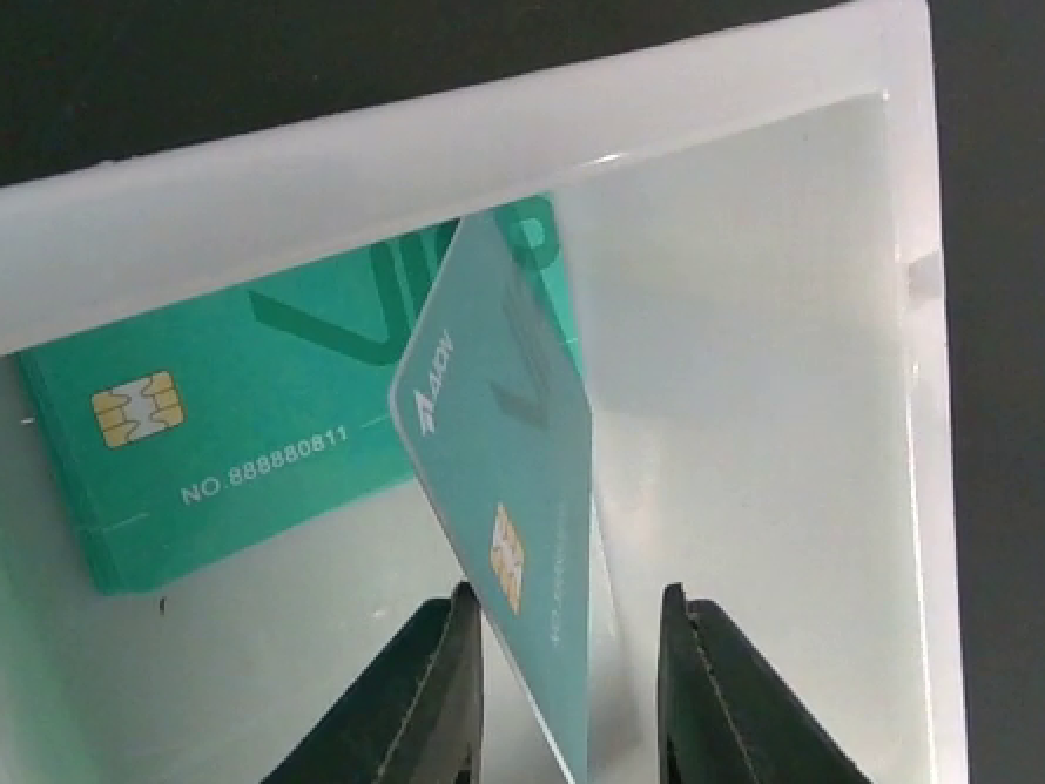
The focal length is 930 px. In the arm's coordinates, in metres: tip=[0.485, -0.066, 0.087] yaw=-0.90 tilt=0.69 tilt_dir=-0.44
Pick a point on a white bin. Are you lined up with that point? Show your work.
White bin: at (29, 688)
Spot straight below the gripper: (530, 617)
Error right in the picture ≈ -0.044 m
Error up in the picture ≈ -0.024 m
Picture right, in the arm's axes = (cos(yaw), sin(yaw)) = (cos(-0.90), sin(-0.90)) = (0.622, -0.783)
Picture up, in the arm's axes = (-sin(yaw), cos(yaw)) = (0.783, 0.622)
Move = error right × picture right + error up × picture up = -0.044 × (0.622, -0.783) + (-0.024) × (0.783, 0.622) = (-0.046, 0.020) m
New position = tip + move = (0.485, -0.066) + (-0.046, 0.020) = (0.439, -0.046) m
Distance to move = √((-0.046)² + 0.020²) = 0.050 m
Lined up (within 0.02 m)? 0.050 ≥ 0.02, so no
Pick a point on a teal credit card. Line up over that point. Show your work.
Teal credit card: at (487, 390)
Spot straight below the gripper: (530, 617)
Error right in the picture ≈ 0.006 m (measured in the arm's xy plane; from this camera angle, the point appears left of the landing spot)
Error up in the picture ≈ 0.022 m
Picture right, in the arm's axes = (cos(yaw), sin(yaw)) = (cos(-0.90), sin(-0.90)) = (0.622, -0.783)
Picture up, in the arm's axes = (-sin(yaw), cos(yaw)) = (0.783, 0.622)
Move = error right × picture right + error up × picture up = 0.006 × (0.622, -0.783) + 0.022 × (0.783, 0.622) = (0.021, 0.009) m
New position = tip + move = (0.485, -0.066) + (0.021, 0.009) = (0.506, -0.057) m
Distance to move = √(0.021² + 0.009²) = 0.023 m
Lined up already (within 0.02 m)? 0.023 ≥ 0.02, so no
